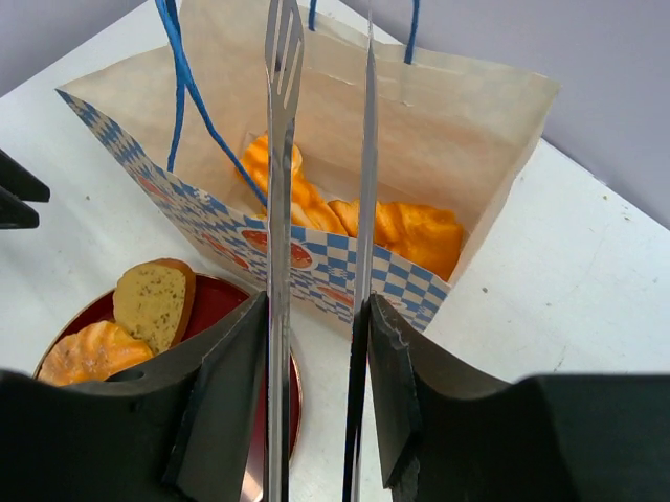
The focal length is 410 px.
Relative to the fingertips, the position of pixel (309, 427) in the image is lower.
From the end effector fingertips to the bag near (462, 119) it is 215 mm.
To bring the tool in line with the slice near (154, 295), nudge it left.
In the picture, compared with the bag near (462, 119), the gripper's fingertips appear lower.
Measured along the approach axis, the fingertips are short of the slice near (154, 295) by 170 mm.
